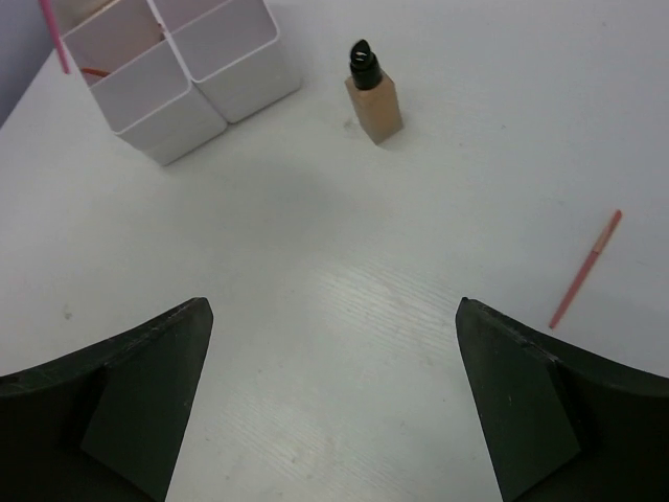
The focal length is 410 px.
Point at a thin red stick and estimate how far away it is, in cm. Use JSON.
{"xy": [607, 232], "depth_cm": 31.1}
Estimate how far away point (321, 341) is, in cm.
34.9
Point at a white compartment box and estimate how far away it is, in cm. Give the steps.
Pixel: (228, 42)
Edges: (186, 65), (274, 19)
Apparent size = √((274 - 186)² + (65 - 19)²) = 99 px
Actual size ≈ 9.6 cm
Depth = focal length · actual size / apparent size = 410 · 9.6 / 99 = 39.8 cm
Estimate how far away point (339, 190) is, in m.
0.387
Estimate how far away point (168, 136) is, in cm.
41.9
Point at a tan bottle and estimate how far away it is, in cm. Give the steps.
Pixel: (370, 88)
Edges: (351, 98), (393, 83)
Apparent size = √((393 - 351)² + (98 - 83)²) = 45 px
Actual size ≈ 3.5 cm
Depth = focal length · actual size / apparent size = 410 · 3.5 / 45 = 31.9 cm
